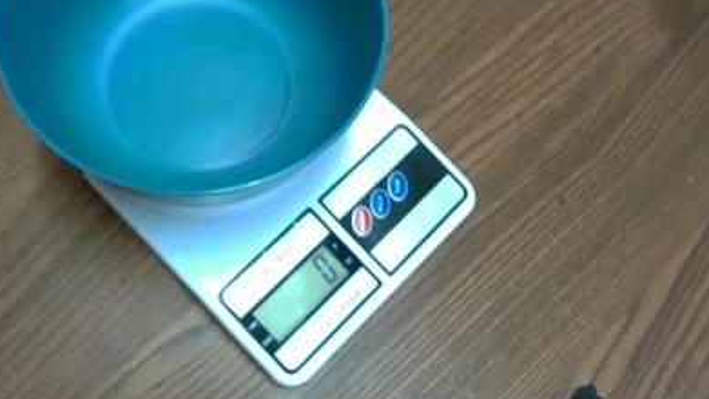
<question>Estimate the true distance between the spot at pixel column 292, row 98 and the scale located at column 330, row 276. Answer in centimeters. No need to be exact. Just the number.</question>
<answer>9</answer>
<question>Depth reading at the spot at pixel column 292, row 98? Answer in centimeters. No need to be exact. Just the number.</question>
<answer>31</answer>
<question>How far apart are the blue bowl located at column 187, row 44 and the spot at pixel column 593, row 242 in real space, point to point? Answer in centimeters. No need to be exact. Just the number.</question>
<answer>26</answer>
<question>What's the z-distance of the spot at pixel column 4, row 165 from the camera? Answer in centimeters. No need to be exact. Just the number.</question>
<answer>31</answer>
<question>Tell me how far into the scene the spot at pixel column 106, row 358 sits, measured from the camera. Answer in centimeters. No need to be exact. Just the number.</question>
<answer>29</answer>
